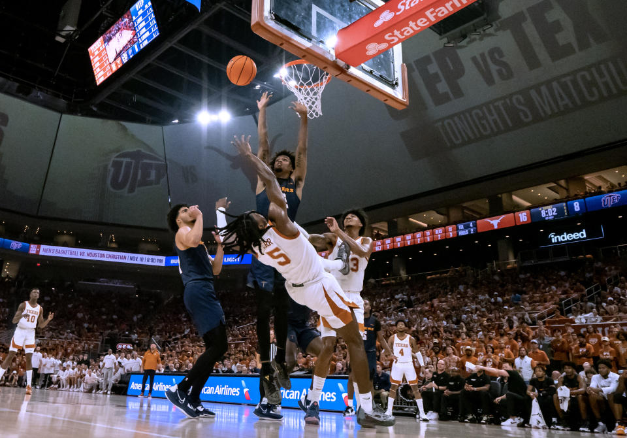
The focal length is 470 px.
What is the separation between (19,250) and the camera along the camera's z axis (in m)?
25.8

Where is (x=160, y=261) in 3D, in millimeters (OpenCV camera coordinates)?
(-9392, 2594, 28750)

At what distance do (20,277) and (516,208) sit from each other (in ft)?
91.6

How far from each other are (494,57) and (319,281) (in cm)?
1402

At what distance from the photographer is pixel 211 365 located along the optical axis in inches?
169

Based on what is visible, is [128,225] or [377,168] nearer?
[377,168]

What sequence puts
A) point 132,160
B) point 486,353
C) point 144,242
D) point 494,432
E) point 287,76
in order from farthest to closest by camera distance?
point 144,242 → point 132,160 → point 486,353 → point 287,76 → point 494,432

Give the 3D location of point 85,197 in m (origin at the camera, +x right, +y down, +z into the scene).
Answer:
(-12.40, -1.16, 25.42)

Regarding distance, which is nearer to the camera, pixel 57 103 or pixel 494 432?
pixel 494 432

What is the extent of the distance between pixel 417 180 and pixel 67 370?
15564 mm

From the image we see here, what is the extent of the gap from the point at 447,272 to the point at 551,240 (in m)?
5.21

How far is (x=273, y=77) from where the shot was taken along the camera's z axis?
18156 mm

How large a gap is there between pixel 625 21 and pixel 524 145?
5.25 metres

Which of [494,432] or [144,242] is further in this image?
[144,242]

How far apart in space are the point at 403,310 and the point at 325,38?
1594 cm

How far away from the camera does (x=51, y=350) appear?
63.5ft

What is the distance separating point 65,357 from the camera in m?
20.3

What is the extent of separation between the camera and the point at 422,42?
609 inches

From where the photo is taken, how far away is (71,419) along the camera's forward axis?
3.56m

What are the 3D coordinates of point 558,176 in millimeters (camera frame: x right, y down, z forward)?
(10234, -1763, 19531)

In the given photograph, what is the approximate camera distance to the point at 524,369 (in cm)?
848

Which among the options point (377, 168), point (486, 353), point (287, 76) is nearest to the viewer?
point (287, 76)

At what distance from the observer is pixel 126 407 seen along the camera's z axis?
5.91 m
